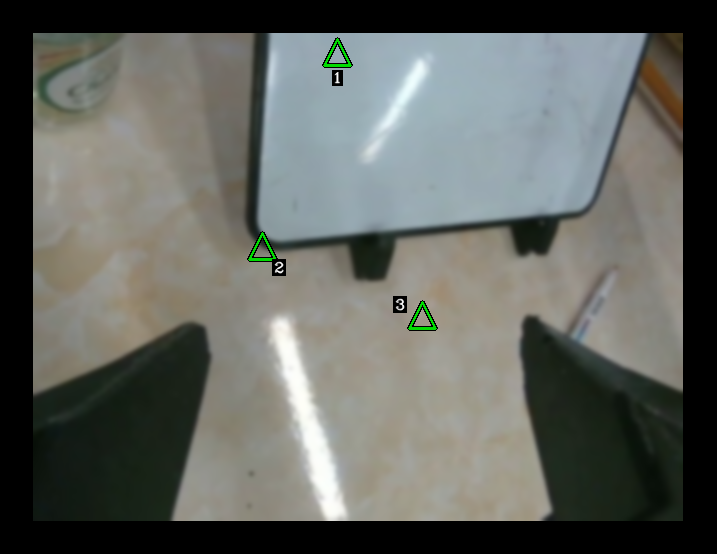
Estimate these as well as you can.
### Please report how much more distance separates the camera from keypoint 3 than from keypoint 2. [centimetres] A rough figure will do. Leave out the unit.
7

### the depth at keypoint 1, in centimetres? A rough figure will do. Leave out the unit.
26

